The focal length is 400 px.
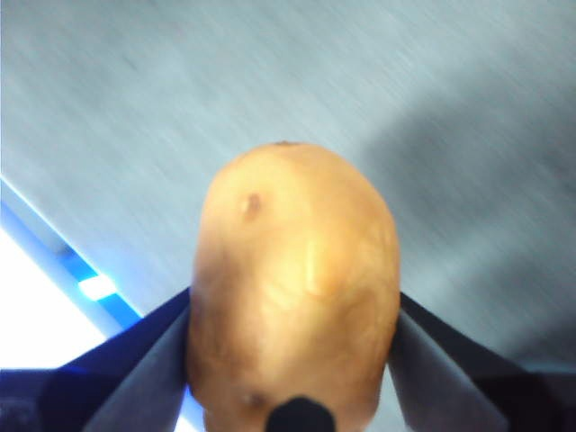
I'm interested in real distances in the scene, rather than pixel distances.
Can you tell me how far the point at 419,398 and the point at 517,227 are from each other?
0.182 meters

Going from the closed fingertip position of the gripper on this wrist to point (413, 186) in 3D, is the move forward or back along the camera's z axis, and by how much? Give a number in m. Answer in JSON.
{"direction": "forward", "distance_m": 0.117}

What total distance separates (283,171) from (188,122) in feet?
0.570

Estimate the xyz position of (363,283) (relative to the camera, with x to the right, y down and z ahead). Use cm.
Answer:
(1.5, 1.5, 9.0)

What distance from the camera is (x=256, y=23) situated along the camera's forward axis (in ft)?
0.790

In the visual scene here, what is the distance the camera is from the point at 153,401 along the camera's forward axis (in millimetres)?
91

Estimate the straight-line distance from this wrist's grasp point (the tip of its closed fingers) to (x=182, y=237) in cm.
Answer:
14.5

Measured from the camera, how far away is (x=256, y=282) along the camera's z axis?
8.7 centimetres

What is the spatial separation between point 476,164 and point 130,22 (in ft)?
0.738

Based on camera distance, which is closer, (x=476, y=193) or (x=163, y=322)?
(x=163, y=322)

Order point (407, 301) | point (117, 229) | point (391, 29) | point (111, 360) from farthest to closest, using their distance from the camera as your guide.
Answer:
1. point (117, 229)
2. point (391, 29)
3. point (407, 301)
4. point (111, 360)

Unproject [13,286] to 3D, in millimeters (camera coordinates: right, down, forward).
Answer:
(-183, 47, 264)

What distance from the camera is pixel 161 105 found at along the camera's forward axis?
249mm

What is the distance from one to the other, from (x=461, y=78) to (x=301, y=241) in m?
0.202

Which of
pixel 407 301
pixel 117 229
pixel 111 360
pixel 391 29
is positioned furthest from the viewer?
pixel 117 229

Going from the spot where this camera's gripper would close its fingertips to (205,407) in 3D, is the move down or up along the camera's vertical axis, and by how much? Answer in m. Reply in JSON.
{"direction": "down", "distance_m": 0.020}

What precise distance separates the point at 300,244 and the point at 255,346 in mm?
23

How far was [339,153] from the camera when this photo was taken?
250 mm

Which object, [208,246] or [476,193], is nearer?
[208,246]

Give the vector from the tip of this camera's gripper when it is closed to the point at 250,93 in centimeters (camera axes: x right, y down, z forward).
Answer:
(-2.7, -10.0, 11.2)

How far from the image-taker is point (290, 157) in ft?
0.320

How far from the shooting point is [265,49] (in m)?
0.242

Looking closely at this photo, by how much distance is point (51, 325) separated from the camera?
10.56 inches

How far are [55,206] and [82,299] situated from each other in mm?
62

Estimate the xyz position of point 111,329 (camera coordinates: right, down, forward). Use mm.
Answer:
(-121, 76, 268)

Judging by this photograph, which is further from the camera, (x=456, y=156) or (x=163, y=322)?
(x=456, y=156)

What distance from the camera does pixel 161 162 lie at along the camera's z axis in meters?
0.253
